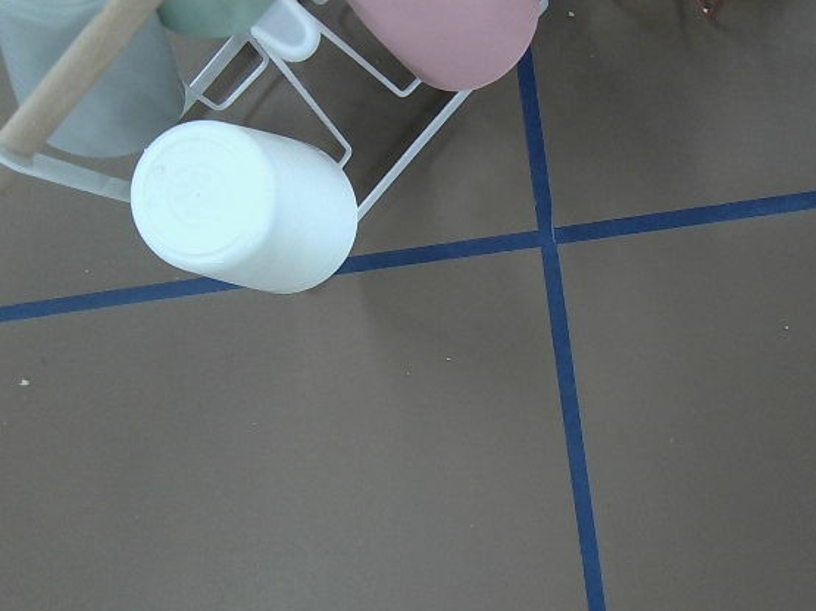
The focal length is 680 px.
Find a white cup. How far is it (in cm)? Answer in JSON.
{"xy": [240, 204], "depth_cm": 25.1}
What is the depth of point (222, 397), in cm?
42.3
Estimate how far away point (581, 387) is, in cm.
39.8
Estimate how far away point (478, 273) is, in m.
0.405
